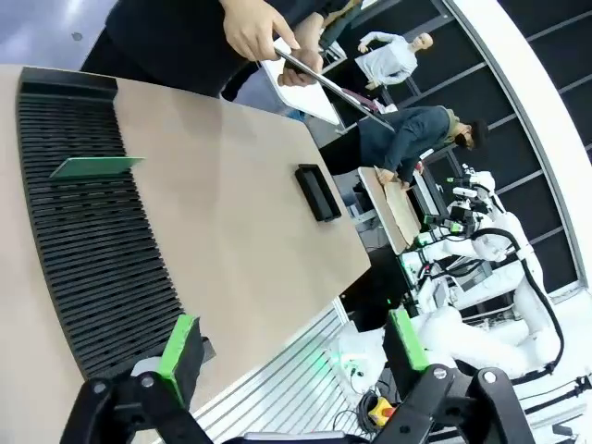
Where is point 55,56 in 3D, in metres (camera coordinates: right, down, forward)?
(-1.280, -0.910, 1.293)

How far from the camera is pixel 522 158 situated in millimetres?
3802

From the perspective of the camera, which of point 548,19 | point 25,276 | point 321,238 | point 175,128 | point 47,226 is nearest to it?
point 25,276

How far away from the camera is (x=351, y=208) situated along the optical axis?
2.351 metres

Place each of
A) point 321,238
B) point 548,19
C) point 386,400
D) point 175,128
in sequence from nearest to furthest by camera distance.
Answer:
point 175,128 < point 321,238 < point 386,400 < point 548,19

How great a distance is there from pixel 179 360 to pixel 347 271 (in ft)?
3.015

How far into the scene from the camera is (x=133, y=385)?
0.091m

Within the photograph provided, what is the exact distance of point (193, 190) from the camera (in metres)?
0.609

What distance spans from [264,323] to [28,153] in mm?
494

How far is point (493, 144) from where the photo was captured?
3964 millimetres

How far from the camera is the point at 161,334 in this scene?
1.333 feet

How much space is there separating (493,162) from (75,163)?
482.3cm

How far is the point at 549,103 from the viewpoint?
328.0 centimetres

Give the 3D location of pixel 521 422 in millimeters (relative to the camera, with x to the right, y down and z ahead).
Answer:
(64, 56, 68)

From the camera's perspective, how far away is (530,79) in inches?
131.98

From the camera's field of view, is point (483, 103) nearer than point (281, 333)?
No

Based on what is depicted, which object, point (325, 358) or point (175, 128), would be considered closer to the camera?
point (175, 128)

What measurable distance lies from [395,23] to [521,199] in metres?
3.092

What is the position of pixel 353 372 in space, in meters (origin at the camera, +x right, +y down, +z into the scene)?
(0.186, 0.464, 0.995)

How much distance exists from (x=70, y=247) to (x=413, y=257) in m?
1.982

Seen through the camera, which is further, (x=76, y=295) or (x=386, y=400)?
(x=386, y=400)

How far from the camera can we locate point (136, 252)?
1.410 feet

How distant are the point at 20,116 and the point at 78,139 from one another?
0.328ft
